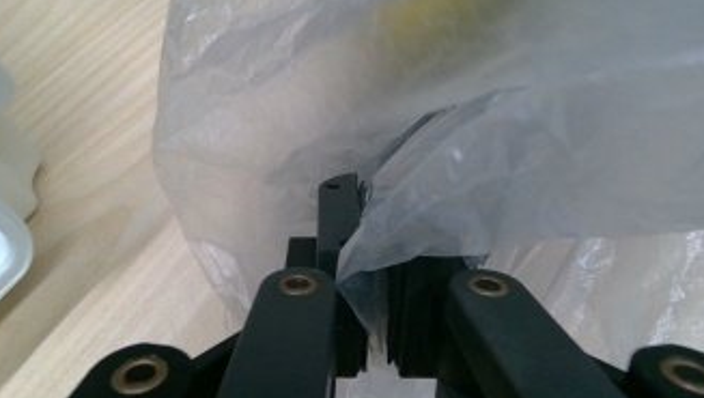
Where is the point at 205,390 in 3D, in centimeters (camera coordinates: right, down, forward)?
(-2.1, 2.7, 6.3)

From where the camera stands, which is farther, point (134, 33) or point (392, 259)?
point (134, 33)

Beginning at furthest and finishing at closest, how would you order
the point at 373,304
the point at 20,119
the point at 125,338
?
the point at 20,119 → the point at 125,338 → the point at 373,304

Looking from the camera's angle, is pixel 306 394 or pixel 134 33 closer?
pixel 306 394

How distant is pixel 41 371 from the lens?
15.2cm

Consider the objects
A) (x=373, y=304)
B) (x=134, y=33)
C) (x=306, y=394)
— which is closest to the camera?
(x=306, y=394)

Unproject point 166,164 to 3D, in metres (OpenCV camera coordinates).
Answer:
(-0.076, -0.014, 0.187)

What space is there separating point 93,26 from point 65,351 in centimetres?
15.5

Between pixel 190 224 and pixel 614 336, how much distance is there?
16.6 cm

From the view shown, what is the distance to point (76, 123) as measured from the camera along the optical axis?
19.7 cm

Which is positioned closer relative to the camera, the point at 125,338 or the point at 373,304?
the point at 373,304

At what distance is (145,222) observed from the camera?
0.179 metres

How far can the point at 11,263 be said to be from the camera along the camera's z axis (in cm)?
14.2

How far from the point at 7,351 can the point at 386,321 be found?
5.74 inches

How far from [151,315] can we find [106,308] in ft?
0.055

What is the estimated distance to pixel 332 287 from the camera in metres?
0.075

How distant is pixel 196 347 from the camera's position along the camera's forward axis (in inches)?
6.27

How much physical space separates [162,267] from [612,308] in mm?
172

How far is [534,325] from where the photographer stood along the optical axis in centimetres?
6.6

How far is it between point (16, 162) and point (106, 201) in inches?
1.32

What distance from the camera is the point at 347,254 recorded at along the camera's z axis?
86 mm

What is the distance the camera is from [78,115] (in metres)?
0.199

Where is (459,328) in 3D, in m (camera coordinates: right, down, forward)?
(0.016, 0.019, 0.070)
